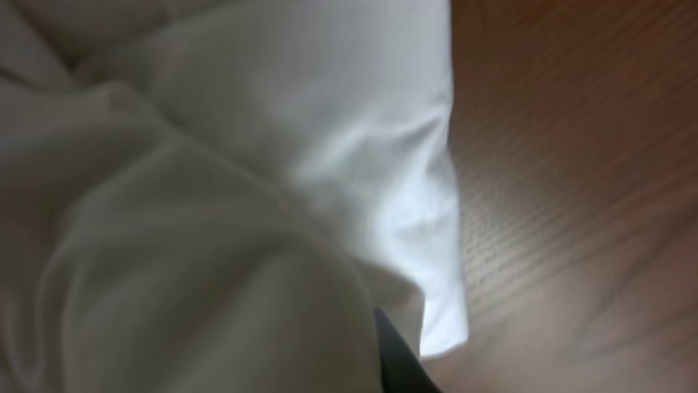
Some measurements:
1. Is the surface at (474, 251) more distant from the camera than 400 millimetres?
No
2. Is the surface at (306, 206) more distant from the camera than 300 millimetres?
No
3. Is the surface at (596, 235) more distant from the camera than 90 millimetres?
Yes
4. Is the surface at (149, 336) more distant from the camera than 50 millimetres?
Yes
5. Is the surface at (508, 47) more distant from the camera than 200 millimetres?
No
